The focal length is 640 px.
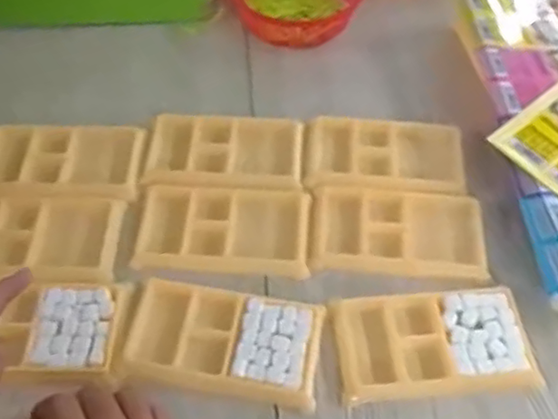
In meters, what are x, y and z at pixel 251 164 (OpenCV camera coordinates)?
(-0.024, -0.039, 0.552)

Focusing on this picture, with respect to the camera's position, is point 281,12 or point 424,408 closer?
point 424,408

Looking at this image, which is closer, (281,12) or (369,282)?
(369,282)

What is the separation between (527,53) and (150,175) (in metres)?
0.339

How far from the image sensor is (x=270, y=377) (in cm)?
42.8

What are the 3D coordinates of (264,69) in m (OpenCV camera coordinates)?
(-0.015, -0.138, 0.632)

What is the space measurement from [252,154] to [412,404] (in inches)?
9.57

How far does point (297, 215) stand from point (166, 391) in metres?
0.168

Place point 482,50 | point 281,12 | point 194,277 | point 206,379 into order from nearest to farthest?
1. point 206,379
2. point 194,277
3. point 482,50
4. point 281,12

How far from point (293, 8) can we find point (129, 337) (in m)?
0.358

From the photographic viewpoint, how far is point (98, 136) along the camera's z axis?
535 mm

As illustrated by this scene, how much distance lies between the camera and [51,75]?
0.653 meters

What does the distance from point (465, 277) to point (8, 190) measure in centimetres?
36.7

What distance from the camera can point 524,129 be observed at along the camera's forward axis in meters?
0.517

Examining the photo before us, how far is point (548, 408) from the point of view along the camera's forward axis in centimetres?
42.6

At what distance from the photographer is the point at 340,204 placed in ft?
1.721

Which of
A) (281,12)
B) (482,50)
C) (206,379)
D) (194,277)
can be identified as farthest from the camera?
(281,12)

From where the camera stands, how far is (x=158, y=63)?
0.652 m

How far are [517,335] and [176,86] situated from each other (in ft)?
1.306

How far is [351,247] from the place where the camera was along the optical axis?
49.8cm

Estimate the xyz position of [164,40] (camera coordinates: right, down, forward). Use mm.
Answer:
(-117, -172, 652)

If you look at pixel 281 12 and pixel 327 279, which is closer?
pixel 327 279

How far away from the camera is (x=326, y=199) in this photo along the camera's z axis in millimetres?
526
